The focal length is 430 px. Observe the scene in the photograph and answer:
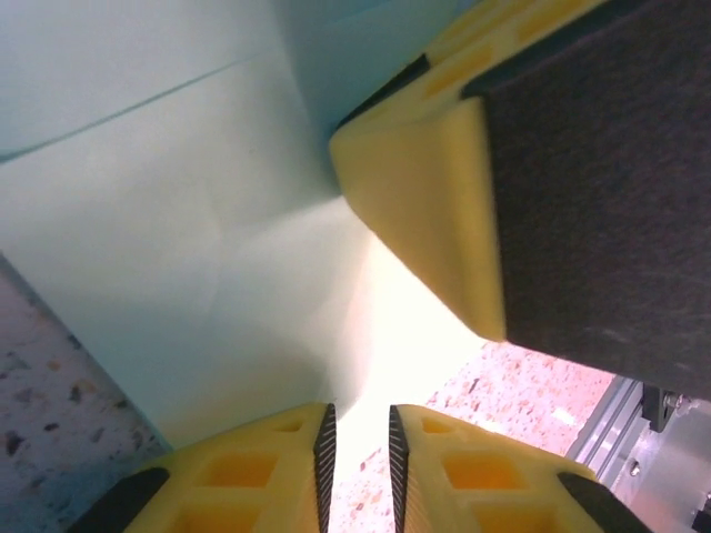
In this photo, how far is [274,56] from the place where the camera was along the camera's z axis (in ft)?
0.229

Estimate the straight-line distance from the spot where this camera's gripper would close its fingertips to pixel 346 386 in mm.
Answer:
9

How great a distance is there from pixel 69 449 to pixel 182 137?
0.049 meters

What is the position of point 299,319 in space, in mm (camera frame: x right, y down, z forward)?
(-11, 10, 85)

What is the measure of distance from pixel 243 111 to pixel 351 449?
3.11 inches

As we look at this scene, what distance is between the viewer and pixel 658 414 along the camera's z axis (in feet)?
0.901

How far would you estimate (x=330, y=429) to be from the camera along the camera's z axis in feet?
0.276

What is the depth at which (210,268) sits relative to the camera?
2.80 inches

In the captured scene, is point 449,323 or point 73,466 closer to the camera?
point 73,466

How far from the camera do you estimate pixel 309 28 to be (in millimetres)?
73

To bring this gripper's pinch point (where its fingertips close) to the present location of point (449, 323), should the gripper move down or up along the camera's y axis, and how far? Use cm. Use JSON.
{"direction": "up", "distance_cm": 1.8}

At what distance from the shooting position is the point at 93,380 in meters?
0.063

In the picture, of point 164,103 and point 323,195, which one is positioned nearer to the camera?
point 164,103

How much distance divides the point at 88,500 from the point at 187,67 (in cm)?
6.8

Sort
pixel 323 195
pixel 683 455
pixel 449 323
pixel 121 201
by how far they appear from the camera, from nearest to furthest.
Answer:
pixel 121 201
pixel 323 195
pixel 449 323
pixel 683 455

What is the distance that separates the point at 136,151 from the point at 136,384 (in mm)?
36

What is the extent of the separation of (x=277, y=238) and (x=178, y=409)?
3.4cm

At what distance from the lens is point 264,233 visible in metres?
0.076

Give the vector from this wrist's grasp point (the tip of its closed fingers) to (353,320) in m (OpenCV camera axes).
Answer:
(-0.002, -0.022, 0.002)

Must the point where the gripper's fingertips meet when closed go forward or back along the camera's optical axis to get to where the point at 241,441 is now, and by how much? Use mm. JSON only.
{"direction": "back", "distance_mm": 21}

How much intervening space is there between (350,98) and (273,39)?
1.8cm

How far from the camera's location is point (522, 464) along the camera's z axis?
6.4 centimetres

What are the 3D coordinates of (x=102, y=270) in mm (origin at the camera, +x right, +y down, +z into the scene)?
(-36, 1, 61)

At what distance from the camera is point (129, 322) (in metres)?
0.065

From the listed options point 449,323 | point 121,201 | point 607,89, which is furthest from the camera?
point 449,323

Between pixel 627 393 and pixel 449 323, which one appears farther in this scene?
pixel 627 393

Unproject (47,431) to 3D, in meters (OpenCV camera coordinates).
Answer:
(-0.044, 0.024, 0.061)
